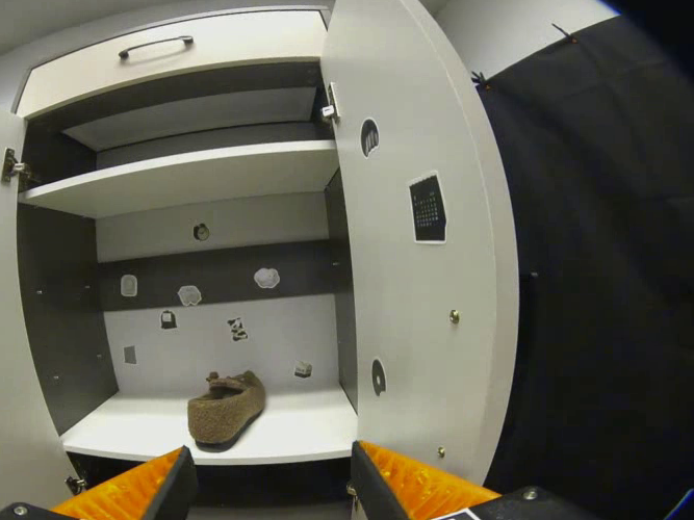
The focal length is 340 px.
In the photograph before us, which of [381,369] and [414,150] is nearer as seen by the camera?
[414,150]

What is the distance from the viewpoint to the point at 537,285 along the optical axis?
869mm

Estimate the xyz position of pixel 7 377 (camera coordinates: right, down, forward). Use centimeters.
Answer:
(-44.3, 17.0, 23.8)

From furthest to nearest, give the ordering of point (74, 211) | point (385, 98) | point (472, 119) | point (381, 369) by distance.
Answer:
1. point (74, 211)
2. point (381, 369)
3. point (385, 98)
4. point (472, 119)

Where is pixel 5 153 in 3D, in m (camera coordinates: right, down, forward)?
(-0.480, -0.212, 0.269)

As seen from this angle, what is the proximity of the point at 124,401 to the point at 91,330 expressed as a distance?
0.621 ft

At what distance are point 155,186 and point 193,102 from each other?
202mm

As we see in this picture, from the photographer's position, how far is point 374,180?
0.30 metres

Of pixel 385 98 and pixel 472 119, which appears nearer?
pixel 472 119

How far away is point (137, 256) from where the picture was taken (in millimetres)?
593

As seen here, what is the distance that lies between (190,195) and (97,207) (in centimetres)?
18.6

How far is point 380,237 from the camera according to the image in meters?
0.30

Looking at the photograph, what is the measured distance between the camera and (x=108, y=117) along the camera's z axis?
44.2 cm

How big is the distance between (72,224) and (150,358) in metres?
0.37

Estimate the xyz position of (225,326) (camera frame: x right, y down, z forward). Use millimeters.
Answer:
(-247, 153, 633)

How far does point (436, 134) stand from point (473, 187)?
49 millimetres

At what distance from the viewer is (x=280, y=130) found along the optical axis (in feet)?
2.23

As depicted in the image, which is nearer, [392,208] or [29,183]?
[392,208]

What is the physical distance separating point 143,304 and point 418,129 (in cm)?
64.5

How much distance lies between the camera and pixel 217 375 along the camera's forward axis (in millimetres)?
621

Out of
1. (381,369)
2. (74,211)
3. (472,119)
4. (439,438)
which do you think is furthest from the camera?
(74,211)

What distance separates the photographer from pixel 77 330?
45.5 centimetres

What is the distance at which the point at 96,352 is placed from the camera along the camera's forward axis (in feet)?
1.66
